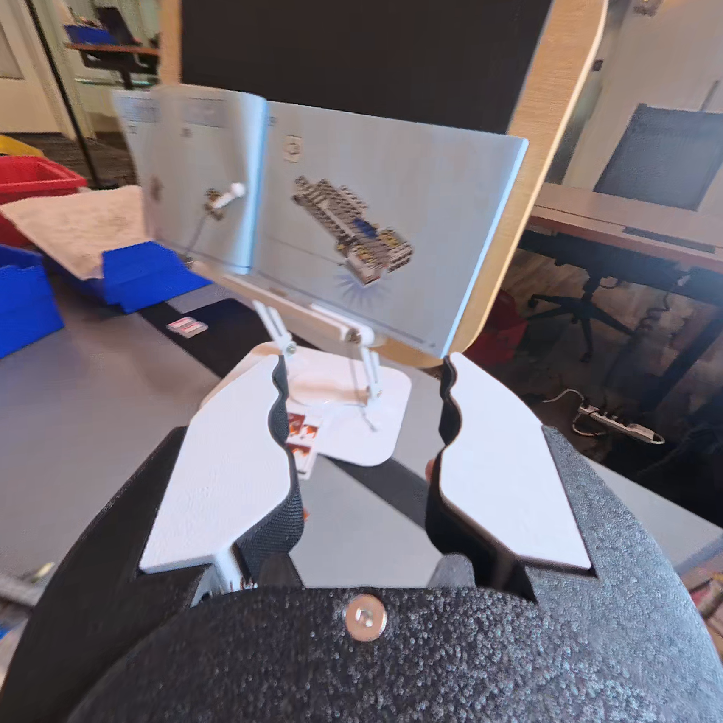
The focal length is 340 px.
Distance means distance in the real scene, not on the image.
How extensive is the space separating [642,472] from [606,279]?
2.171 metres

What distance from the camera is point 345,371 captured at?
457 mm

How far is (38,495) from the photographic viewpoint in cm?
29.8

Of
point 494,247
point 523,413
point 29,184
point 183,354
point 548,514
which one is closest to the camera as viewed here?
point 548,514

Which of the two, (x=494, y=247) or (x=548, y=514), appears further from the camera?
(x=494, y=247)

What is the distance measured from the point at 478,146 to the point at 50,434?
1.500ft

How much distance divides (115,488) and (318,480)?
0.183m

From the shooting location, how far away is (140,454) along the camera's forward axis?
0.339 m

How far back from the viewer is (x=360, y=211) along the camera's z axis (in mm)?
237

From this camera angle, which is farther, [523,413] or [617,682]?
[523,413]

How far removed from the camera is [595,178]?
5072 millimetres

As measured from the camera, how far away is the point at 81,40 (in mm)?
2791

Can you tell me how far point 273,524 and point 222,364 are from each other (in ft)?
1.409

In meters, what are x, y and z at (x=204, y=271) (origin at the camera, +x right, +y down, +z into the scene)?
(-0.141, -0.081, 0.314)

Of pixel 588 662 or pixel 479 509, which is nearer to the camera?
pixel 588 662

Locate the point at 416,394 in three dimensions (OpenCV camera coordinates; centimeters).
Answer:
(7.2, 4.3, 44.0)

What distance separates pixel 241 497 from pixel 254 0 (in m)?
0.333

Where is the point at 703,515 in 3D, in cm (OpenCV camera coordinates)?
(110.6, 49.8, 106.6)

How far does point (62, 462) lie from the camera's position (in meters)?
0.325

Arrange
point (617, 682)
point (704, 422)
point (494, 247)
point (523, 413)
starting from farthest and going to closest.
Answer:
point (704, 422)
point (494, 247)
point (523, 413)
point (617, 682)

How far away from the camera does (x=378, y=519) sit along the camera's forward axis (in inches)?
11.86

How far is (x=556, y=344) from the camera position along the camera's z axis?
196.0cm
